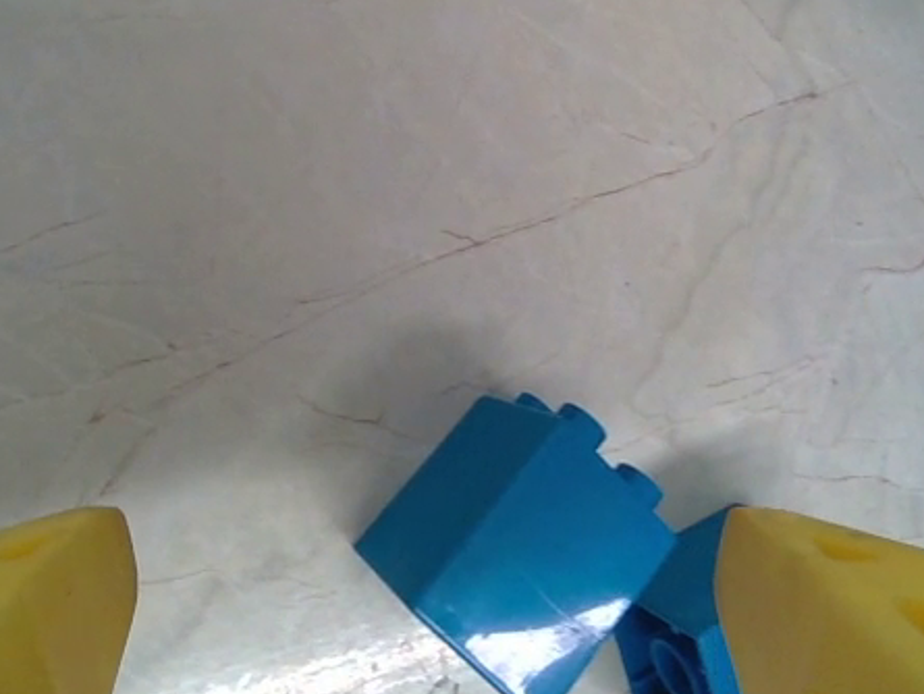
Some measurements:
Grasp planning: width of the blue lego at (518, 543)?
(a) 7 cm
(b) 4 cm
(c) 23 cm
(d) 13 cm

b

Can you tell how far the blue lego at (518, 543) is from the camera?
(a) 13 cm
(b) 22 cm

a

